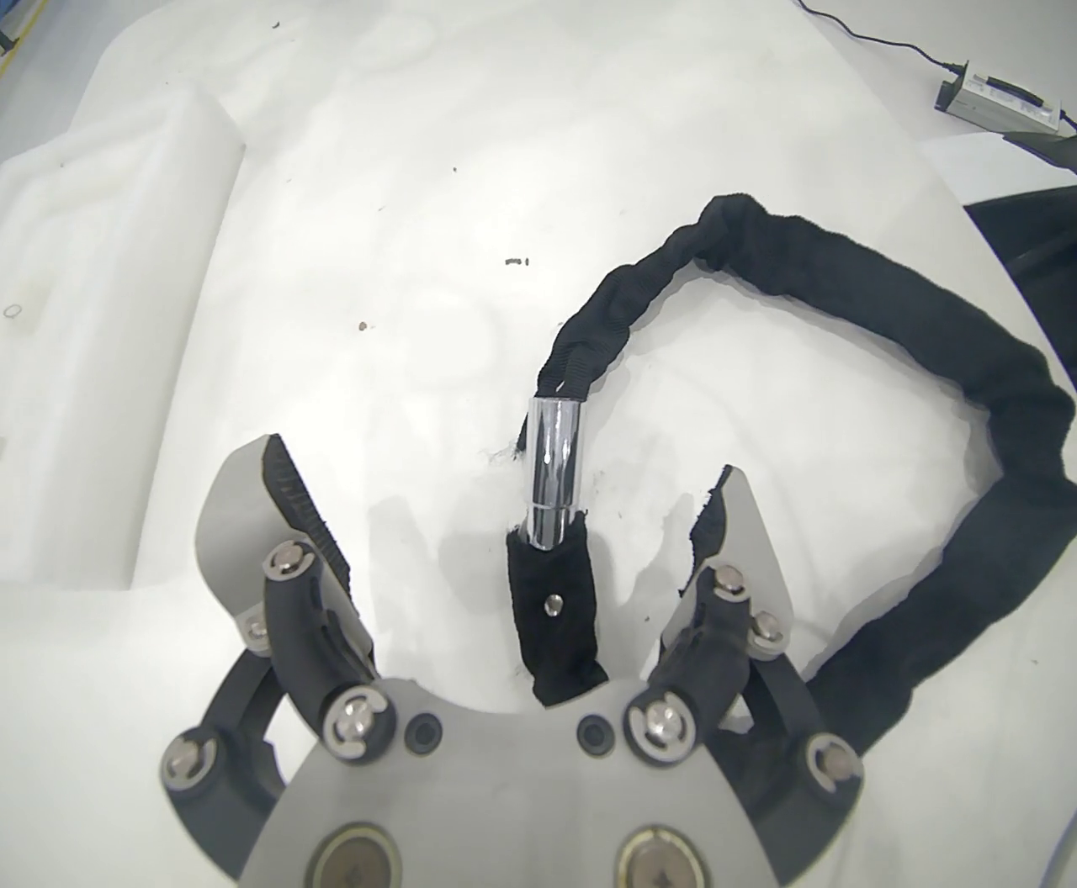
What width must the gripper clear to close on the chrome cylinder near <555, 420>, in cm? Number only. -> 1.6
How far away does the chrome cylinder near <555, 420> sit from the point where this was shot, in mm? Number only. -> 125
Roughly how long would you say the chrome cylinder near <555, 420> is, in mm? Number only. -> 48
